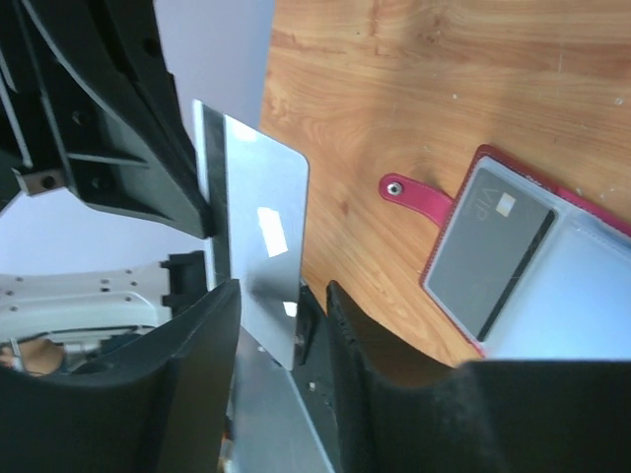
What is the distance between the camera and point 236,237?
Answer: Approx. 14.3 centimeters.
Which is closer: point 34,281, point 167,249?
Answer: Point 34,281.
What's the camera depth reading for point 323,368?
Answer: Approx. 43.0 centimeters.
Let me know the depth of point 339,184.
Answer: Approx. 42.2 centimeters.
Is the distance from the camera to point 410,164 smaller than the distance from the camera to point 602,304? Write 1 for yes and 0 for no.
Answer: 0
